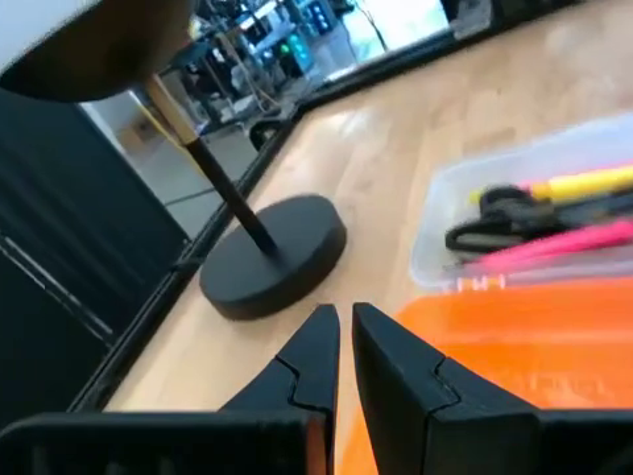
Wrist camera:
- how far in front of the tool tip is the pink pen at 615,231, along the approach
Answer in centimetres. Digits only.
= 13.8
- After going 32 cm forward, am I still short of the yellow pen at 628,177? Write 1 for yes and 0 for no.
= 0
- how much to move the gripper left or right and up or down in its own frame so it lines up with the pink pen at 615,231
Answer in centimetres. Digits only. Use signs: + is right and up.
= [17.2, -2.3]
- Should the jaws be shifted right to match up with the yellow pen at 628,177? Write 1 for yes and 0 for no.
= 1
